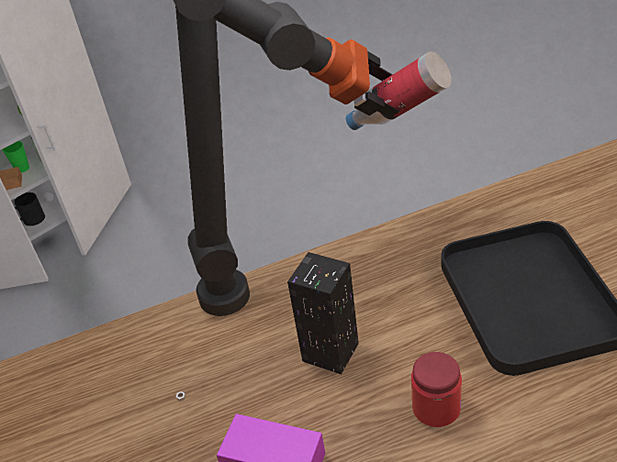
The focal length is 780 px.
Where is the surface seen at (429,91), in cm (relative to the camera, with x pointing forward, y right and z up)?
(117.5, 18.2, 21.1)

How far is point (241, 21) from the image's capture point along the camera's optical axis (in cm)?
104.1

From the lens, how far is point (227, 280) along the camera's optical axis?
1329 millimetres

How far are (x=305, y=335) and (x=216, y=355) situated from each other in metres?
0.18

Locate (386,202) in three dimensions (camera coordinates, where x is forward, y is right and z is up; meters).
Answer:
(2.905, 0.289, 0.108)

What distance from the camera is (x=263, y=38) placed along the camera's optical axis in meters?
1.07

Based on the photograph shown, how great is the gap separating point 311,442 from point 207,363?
0.27m

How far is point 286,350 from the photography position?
128.4 cm

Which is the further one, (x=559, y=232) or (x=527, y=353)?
(x=559, y=232)

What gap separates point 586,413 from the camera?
44.56 inches

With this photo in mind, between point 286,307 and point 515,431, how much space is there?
438 mm

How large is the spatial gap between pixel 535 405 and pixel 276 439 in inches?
15.20

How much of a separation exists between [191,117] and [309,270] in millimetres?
280

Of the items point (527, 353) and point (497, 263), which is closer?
point (527, 353)

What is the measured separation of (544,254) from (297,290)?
19.50 inches

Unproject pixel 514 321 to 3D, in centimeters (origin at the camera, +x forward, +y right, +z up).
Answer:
(127.1, 33.6, -14.8)

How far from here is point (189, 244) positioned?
1314mm

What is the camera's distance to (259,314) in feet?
4.43

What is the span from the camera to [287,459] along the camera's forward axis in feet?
3.52

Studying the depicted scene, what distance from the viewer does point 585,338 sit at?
1228 mm
